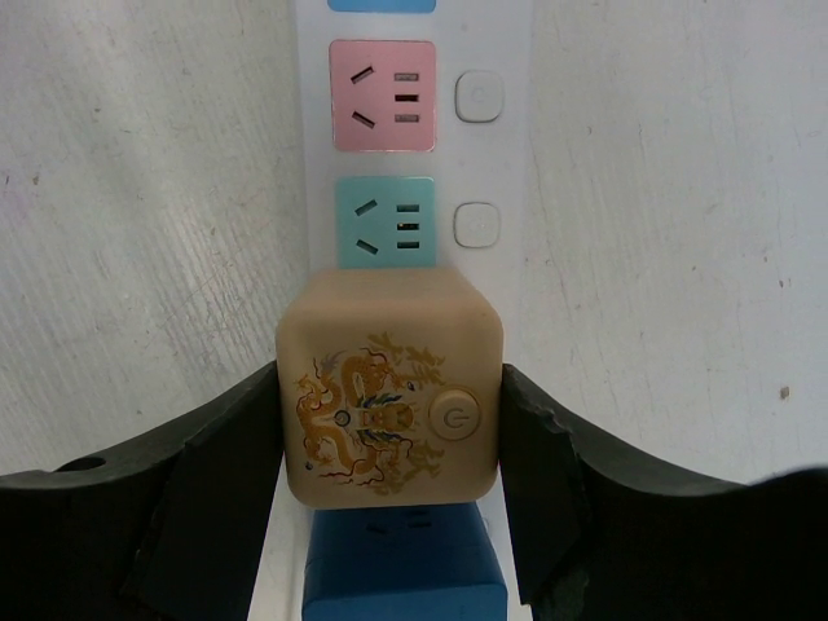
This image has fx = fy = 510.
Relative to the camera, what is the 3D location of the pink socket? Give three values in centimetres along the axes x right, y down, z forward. [-1.0, -7.7, 16.3]
